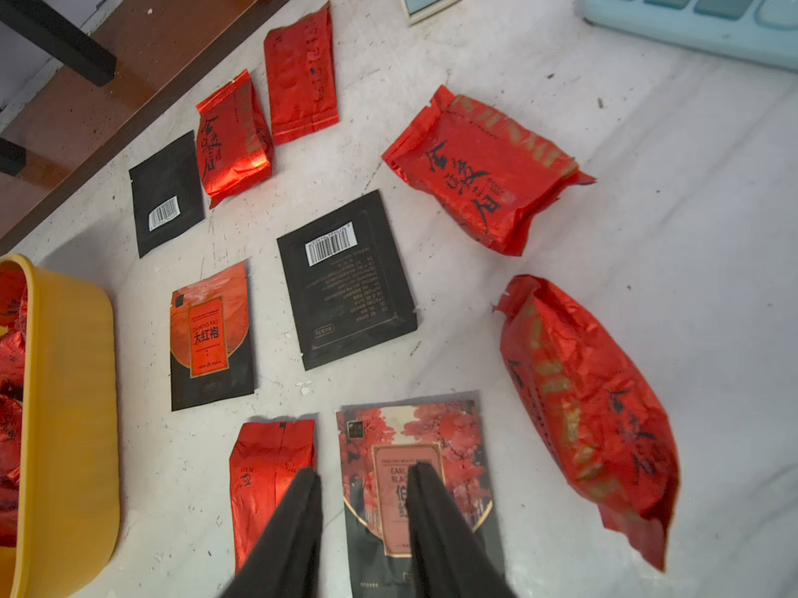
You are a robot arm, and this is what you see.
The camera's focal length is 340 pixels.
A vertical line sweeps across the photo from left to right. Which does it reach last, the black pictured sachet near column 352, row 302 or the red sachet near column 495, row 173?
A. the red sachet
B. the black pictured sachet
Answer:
A. the red sachet
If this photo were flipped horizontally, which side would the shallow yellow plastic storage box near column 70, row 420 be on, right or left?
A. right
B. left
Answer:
A. right
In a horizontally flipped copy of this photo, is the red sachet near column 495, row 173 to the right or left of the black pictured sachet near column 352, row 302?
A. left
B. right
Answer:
A. left
